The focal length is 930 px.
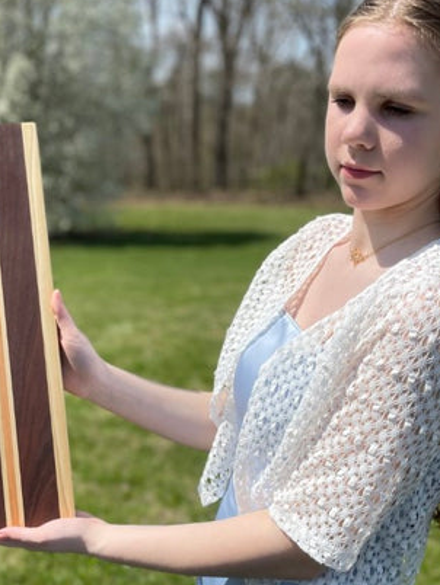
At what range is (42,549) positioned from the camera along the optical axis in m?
1.46

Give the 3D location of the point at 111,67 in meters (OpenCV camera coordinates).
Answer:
(-2.17, -4.47, 18.74)

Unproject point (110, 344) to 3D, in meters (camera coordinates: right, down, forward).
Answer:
(-1.03, 0.48, 8.64)

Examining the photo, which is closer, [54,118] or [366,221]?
[366,221]

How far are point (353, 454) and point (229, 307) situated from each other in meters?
9.63

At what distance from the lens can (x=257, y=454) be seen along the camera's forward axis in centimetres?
151

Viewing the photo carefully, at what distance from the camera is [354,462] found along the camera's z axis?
1345mm

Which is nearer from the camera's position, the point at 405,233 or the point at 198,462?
the point at 405,233

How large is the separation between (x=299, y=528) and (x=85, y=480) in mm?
4389

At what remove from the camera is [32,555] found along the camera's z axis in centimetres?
455

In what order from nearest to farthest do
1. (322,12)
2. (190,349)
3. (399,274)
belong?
(399,274)
(190,349)
(322,12)

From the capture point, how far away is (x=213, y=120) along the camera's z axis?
36672 millimetres

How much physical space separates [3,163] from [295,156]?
113 feet

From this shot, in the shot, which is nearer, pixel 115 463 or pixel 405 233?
pixel 405 233

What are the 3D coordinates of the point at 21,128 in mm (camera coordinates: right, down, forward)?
(-325, -267, 1522)

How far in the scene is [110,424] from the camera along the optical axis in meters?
6.61

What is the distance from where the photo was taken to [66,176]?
18.2 meters

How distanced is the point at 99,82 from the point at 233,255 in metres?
4.73

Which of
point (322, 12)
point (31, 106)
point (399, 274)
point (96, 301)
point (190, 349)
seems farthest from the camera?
point (322, 12)

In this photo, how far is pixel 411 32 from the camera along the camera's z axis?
140 centimetres

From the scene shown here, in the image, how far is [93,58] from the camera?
1839cm

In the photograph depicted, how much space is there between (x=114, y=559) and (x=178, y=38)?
109 feet

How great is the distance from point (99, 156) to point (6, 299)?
17.6 m
